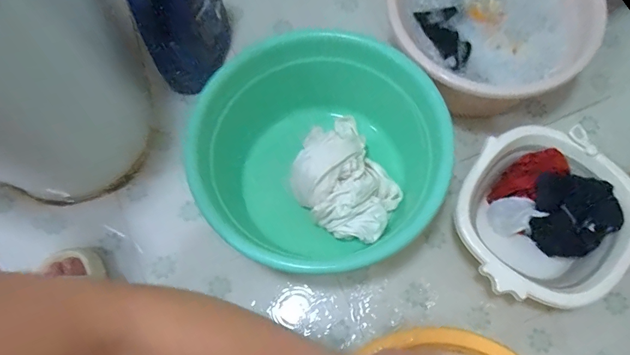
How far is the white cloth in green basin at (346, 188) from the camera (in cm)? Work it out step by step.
Opposite edges: (308, 133), (378, 239)
Real size ≈ 21.6 cm
Apparent size = √((378 - 308)² + (239 - 133)²) = 127 px
Focal length ≈ 380 px
Distance from the camera = focal length × real size / apparent size = 380 × 21.6 / 127 = 64.6 cm
